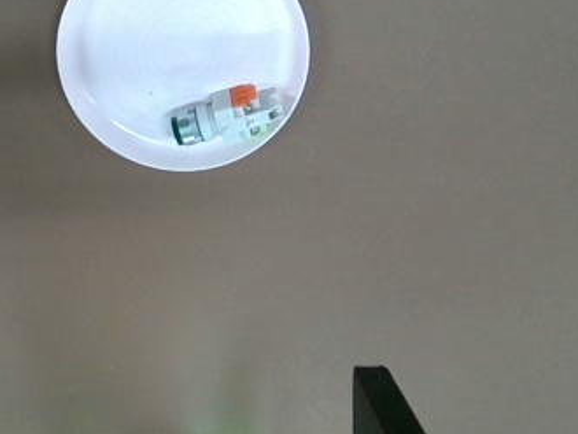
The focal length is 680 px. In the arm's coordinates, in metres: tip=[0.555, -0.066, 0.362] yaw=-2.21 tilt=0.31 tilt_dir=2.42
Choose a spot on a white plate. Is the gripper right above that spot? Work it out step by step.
White plate: at (181, 16)
Going straight down, the gripper lands at: (190, 7)
Gap right in the image: about -0.007 m
Gap up in the image: about -0.007 m
Image right, in the arm's axes = (cos(yaw), sin(yaw)) = (cos(-2.21), sin(-2.21)) = (-0.597, -0.803)
Image up, in the arm's axes = (-sin(yaw), cos(yaw)) = (0.803, -0.597)
Move = gap right * image right + gap up * image up = -0.007 * (-0.597, -0.803) + (-0.007) * (0.803, -0.597) = (-0.001, 0.010) m
New position = tip + move = (0.555, -0.066) + (-0.001, 0.010) = (0.554, -0.056) m
Length of the move = sqrt((-0.001)^2 + 0.010^2) = 0.010 m
Lined up (within 0.02 m)? 0.010 < 0.02, so yes
